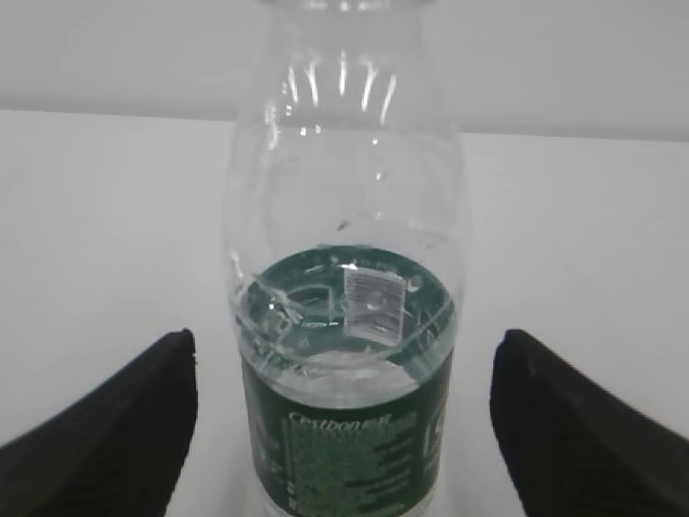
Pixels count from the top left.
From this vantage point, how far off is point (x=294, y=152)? It's about 38.9 centimetres away.
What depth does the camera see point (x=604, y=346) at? Looks like 23.8 centimetres.
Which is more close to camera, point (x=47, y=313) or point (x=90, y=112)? The nearer one is point (x=47, y=313).
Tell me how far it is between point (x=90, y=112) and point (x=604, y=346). I'd say 42.8 centimetres.
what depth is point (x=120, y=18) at Approximately 40.5 centimetres.
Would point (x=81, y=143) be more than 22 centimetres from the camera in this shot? Yes.
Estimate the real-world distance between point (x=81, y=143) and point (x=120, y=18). approx 10.1 centimetres
